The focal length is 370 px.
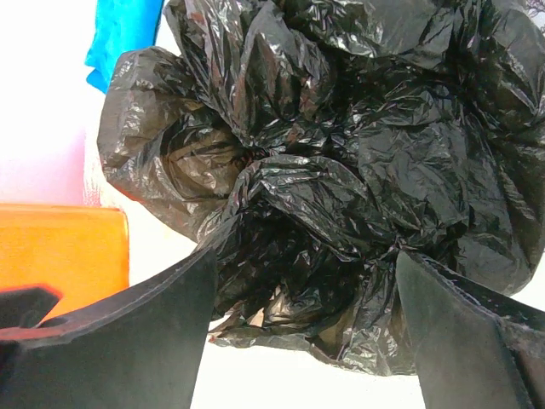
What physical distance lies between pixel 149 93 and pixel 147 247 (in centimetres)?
31.7

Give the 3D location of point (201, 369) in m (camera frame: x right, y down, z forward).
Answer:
(-0.068, 0.159, 0.359)

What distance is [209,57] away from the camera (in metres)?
0.167

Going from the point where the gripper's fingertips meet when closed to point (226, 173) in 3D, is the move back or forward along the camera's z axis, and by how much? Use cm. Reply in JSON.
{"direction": "forward", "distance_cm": 3.0}

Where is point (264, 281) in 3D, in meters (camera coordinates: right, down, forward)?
(-0.003, 0.033, 0.159)

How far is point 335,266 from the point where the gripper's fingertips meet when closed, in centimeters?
1.5

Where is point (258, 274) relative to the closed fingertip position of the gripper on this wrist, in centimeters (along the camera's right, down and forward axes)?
(-2.0, 1.0, 1.0)

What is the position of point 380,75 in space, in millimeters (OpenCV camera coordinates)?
(43, -51, 142)

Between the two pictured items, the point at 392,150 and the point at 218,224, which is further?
the point at 218,224

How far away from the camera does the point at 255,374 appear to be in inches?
11.48

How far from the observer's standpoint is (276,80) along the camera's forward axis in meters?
0.146

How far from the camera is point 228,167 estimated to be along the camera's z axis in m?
0.178

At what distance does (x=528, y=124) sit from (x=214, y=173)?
0.132 metres

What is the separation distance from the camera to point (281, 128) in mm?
157

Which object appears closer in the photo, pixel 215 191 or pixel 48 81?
pixel 215 191

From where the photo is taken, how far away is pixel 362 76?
144 mm

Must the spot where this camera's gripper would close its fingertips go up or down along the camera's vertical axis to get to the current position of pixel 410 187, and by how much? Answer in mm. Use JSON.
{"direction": "up", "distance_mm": 27}

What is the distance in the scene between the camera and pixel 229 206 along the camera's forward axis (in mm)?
159

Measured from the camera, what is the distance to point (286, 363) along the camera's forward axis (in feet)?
0.860

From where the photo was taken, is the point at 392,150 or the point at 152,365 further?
the point at 392,150

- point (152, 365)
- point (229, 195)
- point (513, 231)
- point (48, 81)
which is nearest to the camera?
point (152, 365)

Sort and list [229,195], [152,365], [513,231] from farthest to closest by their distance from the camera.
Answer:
[229,195], [513,231], [152,365]

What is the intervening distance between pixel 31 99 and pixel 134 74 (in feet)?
2.058

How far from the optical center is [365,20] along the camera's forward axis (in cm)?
13.5

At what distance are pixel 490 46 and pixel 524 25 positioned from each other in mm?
12

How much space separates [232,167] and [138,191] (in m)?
0.050

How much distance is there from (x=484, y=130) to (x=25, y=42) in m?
0.774
